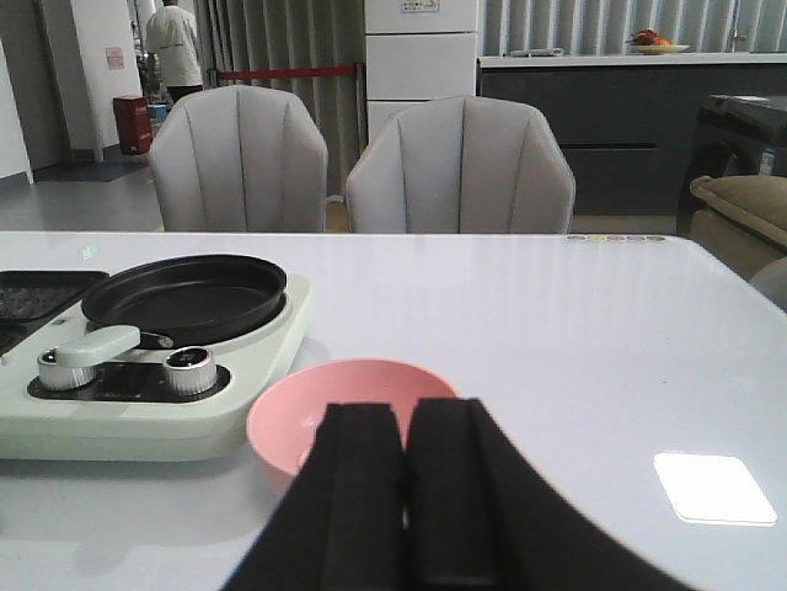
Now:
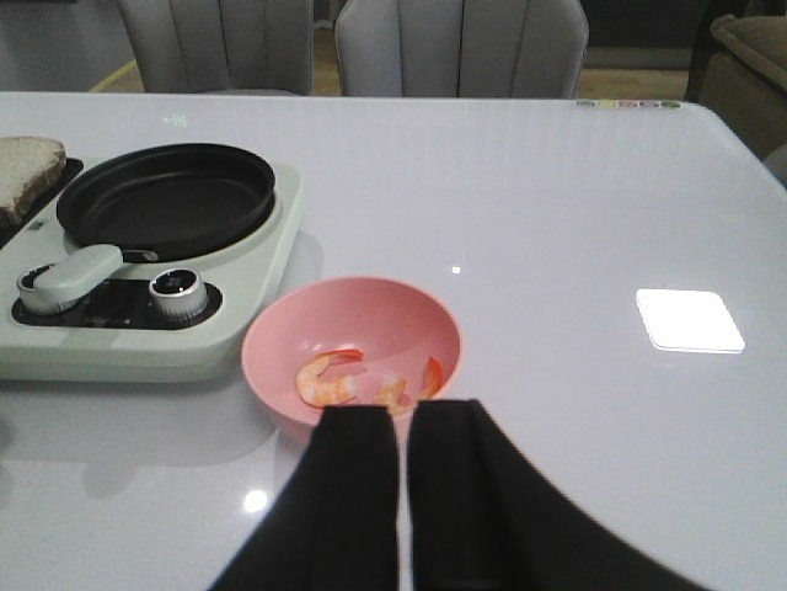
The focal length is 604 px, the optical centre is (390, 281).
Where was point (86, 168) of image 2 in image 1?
[112, 274]
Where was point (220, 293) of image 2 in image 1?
[229, 373]
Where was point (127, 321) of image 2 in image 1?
[137, 396]
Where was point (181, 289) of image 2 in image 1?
[192, 364]
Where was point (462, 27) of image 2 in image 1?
[461, 185]
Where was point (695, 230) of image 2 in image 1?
[691, 337]
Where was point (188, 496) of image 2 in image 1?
[182, 574]
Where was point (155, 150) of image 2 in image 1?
[177, 261]
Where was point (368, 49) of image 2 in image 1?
[375, 203]
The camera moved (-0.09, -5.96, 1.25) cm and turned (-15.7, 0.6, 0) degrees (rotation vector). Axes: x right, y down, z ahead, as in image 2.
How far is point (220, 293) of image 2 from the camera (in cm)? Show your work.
In image 1: (229, 373)
Lens distortion: small
Corrected for the turn = (229, 373) rotated by (15.7, -0.6, 0) degrees = (223, 206)
Parallax in y = 206 - 293 = -87 px
Pixels from centre = 206 - 281 = -75 px
Depth = (focal length * move down - pixels from centre * move ahead) / parallax = (604 * (-5.96) - (-75) * 1.25) / (-87) = (-3599.84 - (-93.75)) / (-87) = -3506.09 / (-87) = 40.3 cm
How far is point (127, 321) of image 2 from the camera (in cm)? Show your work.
In image 1: (137, 396)
Lens distortion: small
Corrected for the turn = (137, 396) rotated by (15.7, -0.6, 0) degrees = (133, 229)
Parallax in y = 229 - 321 = -92 px
Pixels from centre = 229 - 281 = -52 px
Depth = (focal length * move down - pixels from centre * move ahead) / parallax = (604 * (-5.96) - (-52) * 1.25) / (-92) = (-3599.84 - (-65)) / (-92) = -3534.84 / (-92) = 38.4 cm
